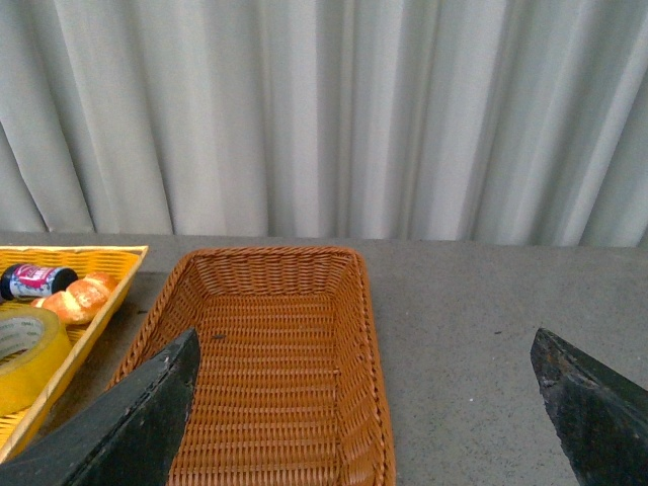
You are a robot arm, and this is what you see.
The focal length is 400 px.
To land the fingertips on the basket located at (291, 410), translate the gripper 4.2 cm to the left, 27.2 cm down and 19.0 cm forward.
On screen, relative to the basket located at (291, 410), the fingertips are higher.
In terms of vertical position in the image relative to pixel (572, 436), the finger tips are further up.
